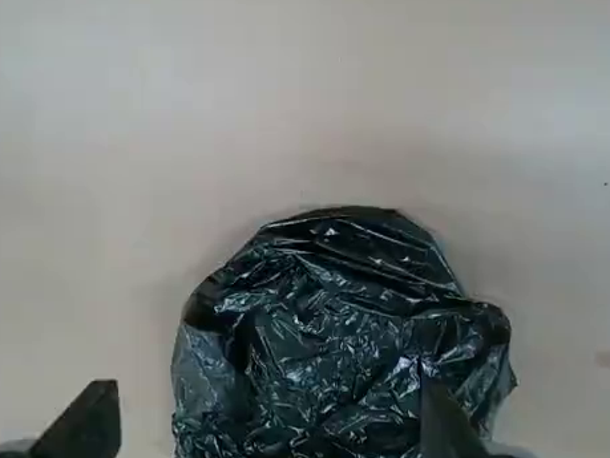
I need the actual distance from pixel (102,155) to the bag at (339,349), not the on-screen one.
0.304 m.
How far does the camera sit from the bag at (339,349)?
0.531 m.
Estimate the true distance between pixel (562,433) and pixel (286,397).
0.306 m.
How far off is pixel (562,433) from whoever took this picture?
0.565 m.
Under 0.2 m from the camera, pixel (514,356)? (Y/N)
N.
